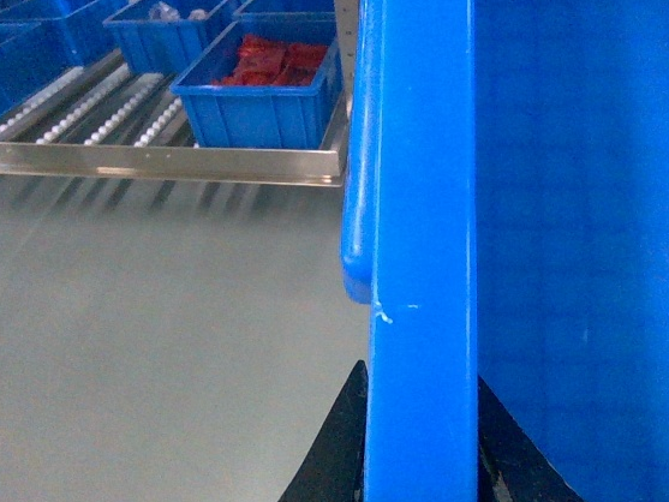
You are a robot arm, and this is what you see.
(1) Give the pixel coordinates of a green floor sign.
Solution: Not in view
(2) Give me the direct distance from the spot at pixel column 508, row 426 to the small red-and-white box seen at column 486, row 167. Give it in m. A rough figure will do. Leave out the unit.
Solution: Not found
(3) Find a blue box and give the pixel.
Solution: column 264, row 91
